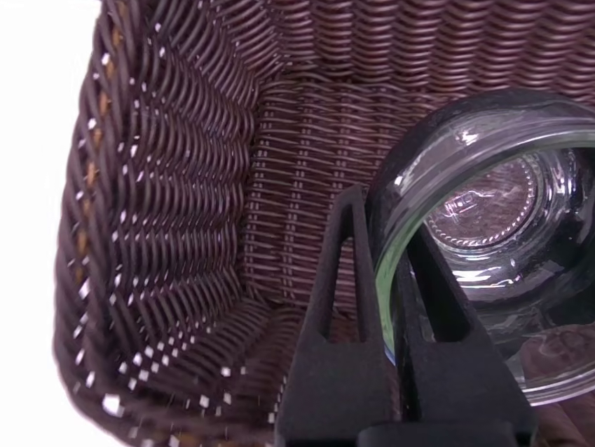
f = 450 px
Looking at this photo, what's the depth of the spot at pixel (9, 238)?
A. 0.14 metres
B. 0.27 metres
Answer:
B
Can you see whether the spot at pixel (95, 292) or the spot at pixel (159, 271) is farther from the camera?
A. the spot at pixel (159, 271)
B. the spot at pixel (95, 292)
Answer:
A
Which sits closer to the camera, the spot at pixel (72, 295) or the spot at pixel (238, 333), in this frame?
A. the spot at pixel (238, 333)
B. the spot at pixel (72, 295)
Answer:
B
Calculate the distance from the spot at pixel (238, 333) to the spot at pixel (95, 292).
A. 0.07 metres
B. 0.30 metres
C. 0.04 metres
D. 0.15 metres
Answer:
A
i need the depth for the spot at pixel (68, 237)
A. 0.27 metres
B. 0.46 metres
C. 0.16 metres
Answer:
C
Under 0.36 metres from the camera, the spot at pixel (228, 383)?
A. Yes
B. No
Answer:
A
